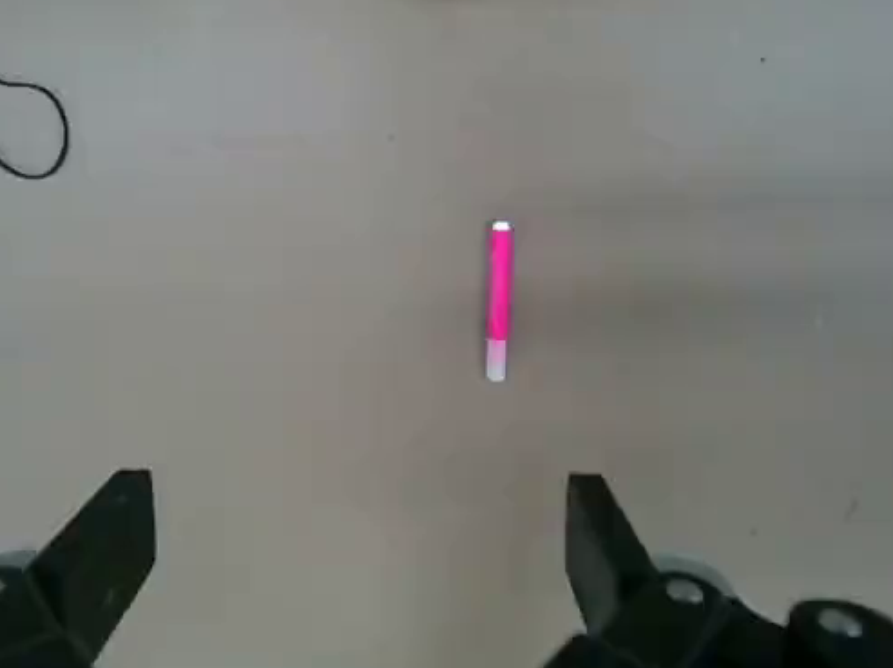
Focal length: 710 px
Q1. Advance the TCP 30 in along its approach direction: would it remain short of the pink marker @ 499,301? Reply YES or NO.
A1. NO

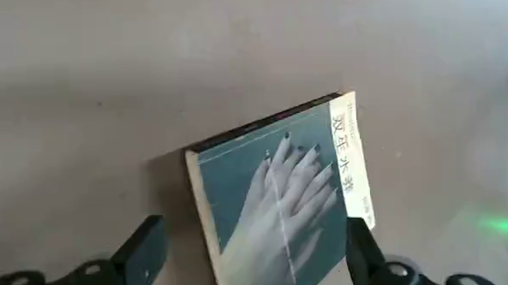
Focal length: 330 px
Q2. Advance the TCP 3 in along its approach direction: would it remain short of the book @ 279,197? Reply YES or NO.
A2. YES

